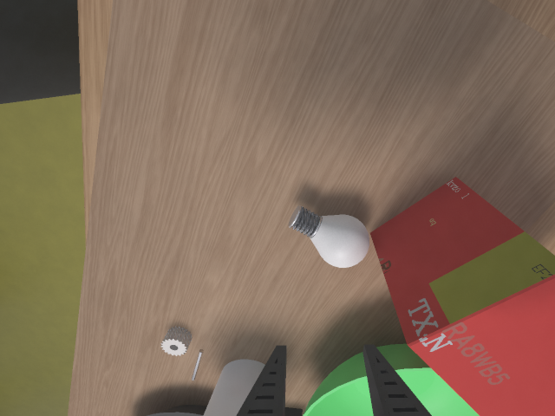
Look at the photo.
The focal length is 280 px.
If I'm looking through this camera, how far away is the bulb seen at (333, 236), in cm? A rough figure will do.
18 centimeters.
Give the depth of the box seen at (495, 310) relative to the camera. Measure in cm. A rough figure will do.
11 centimeters.
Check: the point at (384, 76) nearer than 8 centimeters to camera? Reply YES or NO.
NO.
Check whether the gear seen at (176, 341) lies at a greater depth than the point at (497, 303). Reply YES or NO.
YES.
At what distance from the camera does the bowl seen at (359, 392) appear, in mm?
291 millimeters.
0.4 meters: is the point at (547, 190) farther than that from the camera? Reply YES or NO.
NO.
